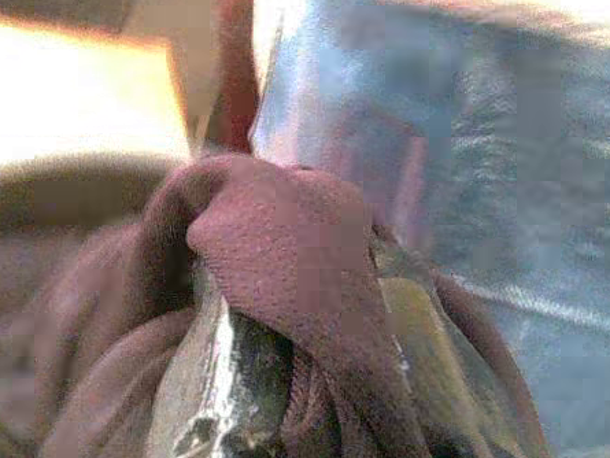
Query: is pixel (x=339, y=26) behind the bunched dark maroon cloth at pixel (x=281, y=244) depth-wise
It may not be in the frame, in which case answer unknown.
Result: Yes.
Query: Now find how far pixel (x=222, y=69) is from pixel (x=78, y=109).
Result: 6.6 inches.
